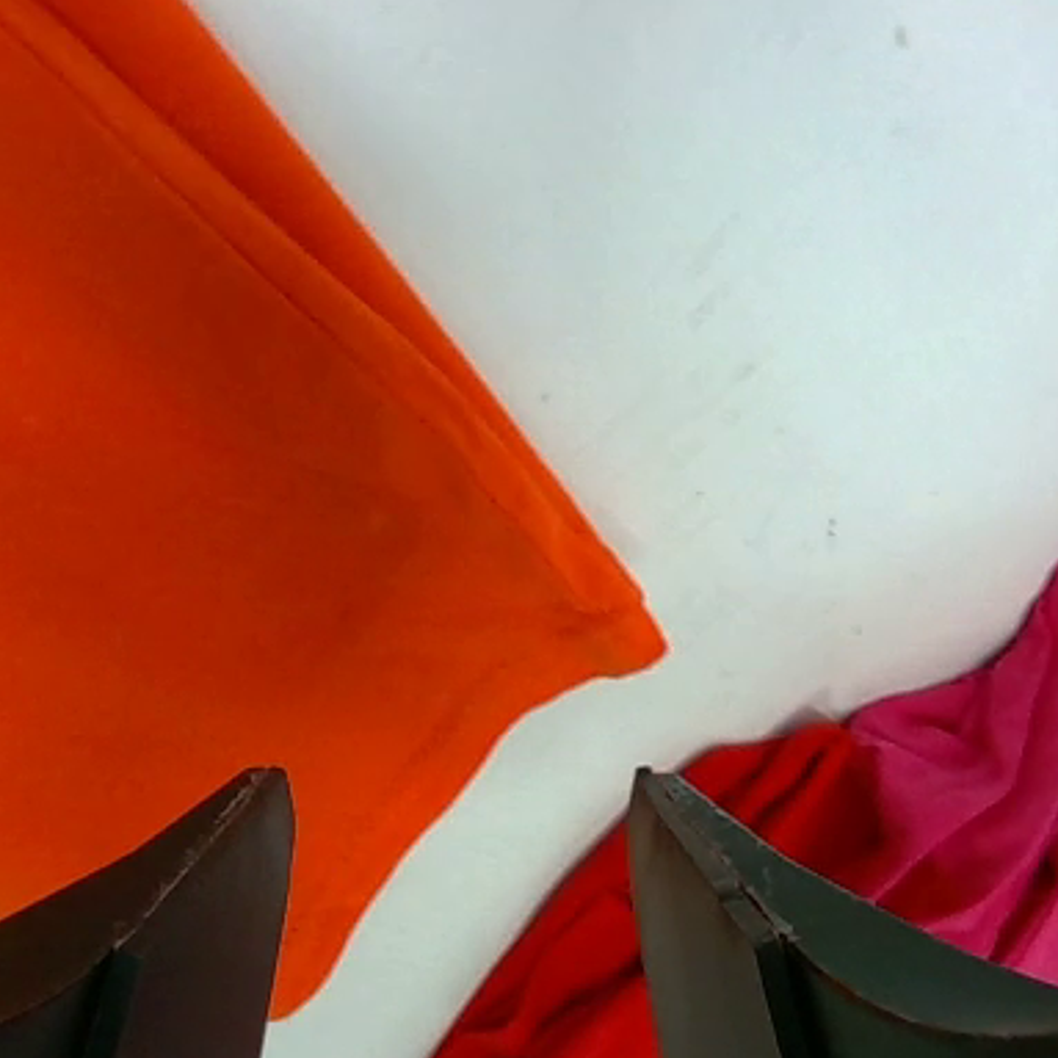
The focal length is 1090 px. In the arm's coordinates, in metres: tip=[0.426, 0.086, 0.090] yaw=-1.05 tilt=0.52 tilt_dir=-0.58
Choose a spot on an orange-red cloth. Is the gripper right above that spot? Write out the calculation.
Orange-red cloth: at (42, 479)
Spot straight below the gripper: (264, 530)
Gap right in the image ≈ -0.036 m
Gap up in the image ≈ 0.021 m
Image right, in the arm's axes = (cos(yaw), sin(yaw)) = (cos(-1.05), sin(-1.05)) = (0.498, -0.867)
Image up, in the arm's axes = (-sin(yaw), cos(yaw)) = (0.867, 0.498)
Move = gap right × image right + gap up × image up = -0.036 × (0.498, -0.867) + 0.021 × (0.867, 0.498) = (0.000, 0.042) m
Goal = tip + move = (0.426, 0.086) + (0.000, 0.042) = (0.426, 0.128) m
Distance to move = √(0.000² + 0.042²) = 0.042 m
Lined up (within 0.02 m)? 0.042 ≥ 0.02, so no
